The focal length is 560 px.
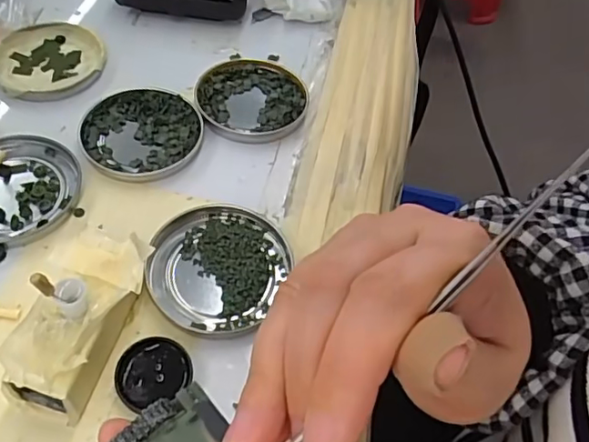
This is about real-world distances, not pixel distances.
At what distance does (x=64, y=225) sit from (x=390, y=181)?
0.208 metres

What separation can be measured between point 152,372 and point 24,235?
112mm

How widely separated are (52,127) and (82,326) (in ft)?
0.576

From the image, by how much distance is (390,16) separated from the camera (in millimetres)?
476

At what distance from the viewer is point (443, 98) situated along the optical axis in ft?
5.390

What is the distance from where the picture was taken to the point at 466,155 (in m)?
1.743

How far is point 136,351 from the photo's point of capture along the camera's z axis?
0.279 m

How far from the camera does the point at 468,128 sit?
5.564 ft

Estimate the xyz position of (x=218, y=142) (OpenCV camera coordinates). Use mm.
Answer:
(-52, -54, 374)

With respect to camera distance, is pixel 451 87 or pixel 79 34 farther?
pixel 451 87

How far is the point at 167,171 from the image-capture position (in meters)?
0.346

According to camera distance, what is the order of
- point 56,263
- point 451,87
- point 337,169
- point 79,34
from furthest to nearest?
point 451,87, point 79,34, point 337,169, point 56,263

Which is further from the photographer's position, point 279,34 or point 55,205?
point 279,34

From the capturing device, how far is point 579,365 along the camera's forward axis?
23.4 centimetres

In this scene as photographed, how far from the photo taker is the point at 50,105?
376 mm

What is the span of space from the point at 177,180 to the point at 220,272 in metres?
0.072

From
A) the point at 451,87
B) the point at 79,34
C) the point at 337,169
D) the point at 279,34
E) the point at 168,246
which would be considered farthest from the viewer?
the point at 451,87

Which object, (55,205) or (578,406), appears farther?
(55,205)

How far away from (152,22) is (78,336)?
0.948 feet

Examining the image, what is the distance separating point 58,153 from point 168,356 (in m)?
0.156

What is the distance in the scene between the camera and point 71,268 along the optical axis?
10.61 inches

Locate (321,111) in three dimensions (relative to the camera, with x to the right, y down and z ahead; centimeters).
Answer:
(1.9, -7.8, 39.2)

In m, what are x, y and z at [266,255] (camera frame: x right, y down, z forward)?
(-0.017, 0.019, 0.323)
